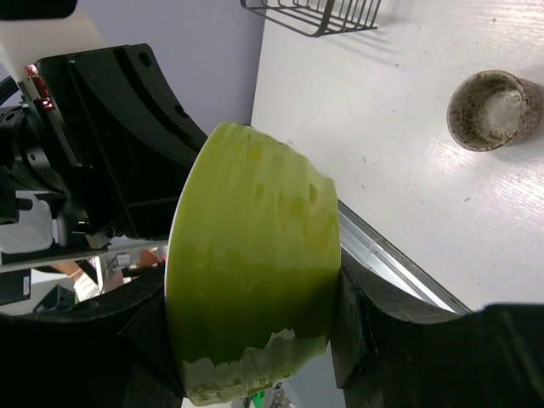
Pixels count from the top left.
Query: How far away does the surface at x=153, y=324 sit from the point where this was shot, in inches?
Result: 3.4 in.
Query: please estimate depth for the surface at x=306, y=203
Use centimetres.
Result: 11.5 cm.
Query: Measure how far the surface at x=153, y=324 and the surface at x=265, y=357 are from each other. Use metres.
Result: 0.038 m.
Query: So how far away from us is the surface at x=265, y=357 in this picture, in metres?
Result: 0.105 m.
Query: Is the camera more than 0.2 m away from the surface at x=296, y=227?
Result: No.
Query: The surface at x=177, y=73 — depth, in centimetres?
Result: 71.4 cm.
